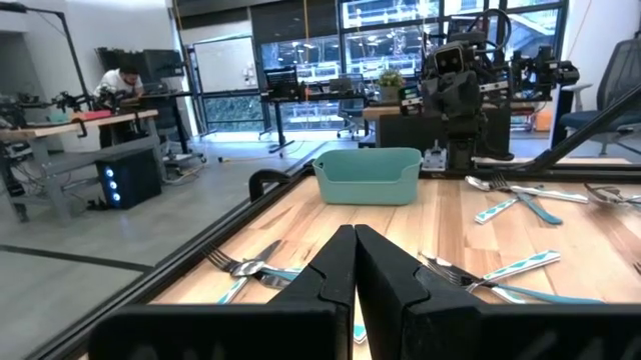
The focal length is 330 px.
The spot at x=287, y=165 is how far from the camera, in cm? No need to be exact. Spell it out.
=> Three hundred seventy-six centimetres.
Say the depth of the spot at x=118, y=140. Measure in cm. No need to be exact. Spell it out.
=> Three hundred twenty-eight centimetres.
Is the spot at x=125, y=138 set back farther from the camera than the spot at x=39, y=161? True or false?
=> True.
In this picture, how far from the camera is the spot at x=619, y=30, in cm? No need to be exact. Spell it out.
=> Three hundred thirty-three centimetres.
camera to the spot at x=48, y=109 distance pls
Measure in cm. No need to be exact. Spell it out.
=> Two hundred ninety-one centimetres.
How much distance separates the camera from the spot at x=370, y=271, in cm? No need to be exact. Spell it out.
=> Eight centimetres.
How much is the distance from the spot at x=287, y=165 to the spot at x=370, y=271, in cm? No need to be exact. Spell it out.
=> Three hundred seventy centimetres.
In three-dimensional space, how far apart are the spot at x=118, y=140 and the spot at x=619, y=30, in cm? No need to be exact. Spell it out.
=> Five hundred twenty-seven centimetres.
